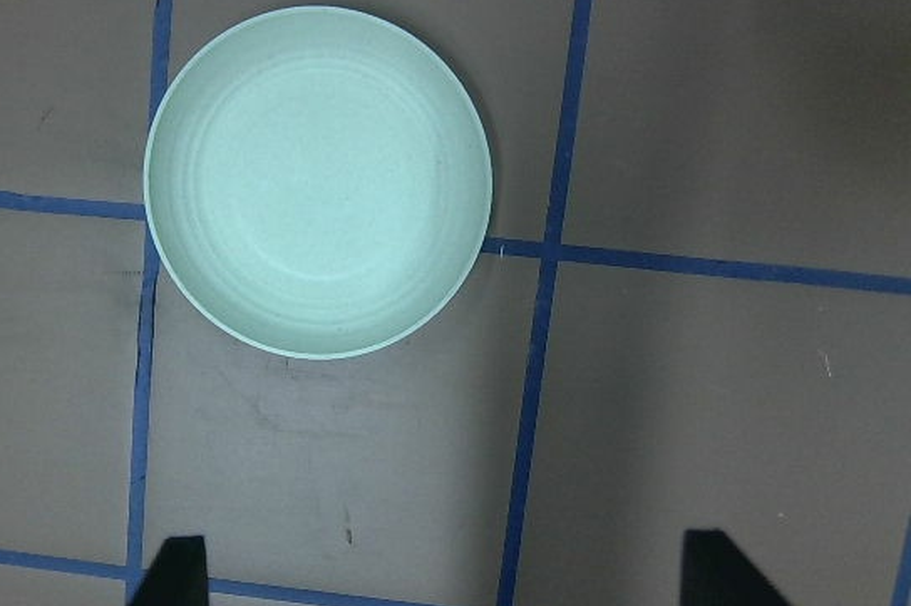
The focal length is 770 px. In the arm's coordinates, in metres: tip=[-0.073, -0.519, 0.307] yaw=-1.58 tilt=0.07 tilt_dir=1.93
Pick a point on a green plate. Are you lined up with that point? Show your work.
Green plate: pixel (320, 181)
Spot straight below the gripper: (434, 308)
Gap right in the picture ≈ -0.068 m
Gap up in the picture ≈ 0.072 m
Picture right, in the arm's axes = (cos(yaw), sin(yaw)) = (cos(-1.58), sin(-1.58)) = (-0.009, -1.000)
Picture up, in the arm's axes = (-sin(yaw), cos(yaw)) = (1.000, -0.009)
Move = gap right × picture right + gap up × picture up = -0.068 × (-0.009, -1.000) + 0.072 × (1.000, -0.009) = (0.073, 0.067) m
Target = tip + move = (-0.073, -0.519) + (0.073, 0.067) = (0.000, -0.452) m
Length of the move = √(0.073² + 0.067²) = 0.099 m
Lined up (within 0.02 m)? 0.099 ≥ 0.02, so no
